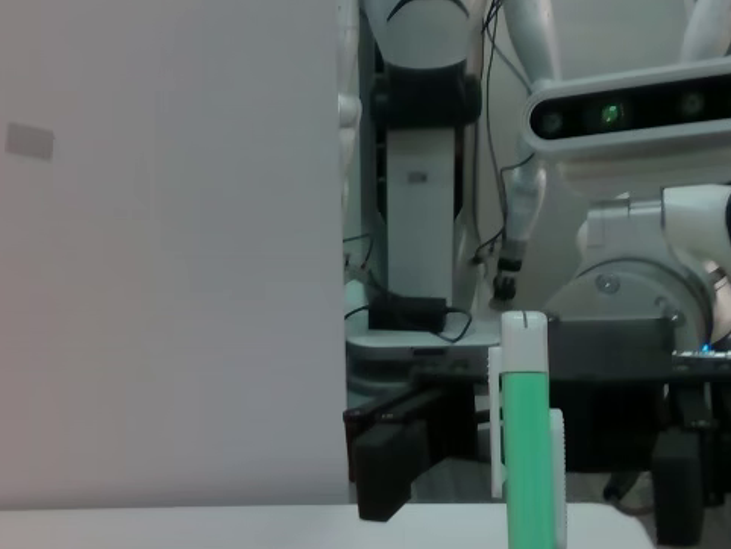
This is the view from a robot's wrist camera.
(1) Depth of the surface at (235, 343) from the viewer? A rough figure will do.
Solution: Around 64 cm.
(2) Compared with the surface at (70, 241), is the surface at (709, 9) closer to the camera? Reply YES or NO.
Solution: NO.
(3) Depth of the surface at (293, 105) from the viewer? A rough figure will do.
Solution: Around 59 cm.
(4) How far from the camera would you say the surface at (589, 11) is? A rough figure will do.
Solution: Around 251 cm.
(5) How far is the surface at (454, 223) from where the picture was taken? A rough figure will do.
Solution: Around 240 cm.
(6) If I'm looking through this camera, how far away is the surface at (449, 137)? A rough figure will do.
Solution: Around 229 cm.
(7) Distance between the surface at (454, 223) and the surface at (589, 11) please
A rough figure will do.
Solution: Around 69 cm.
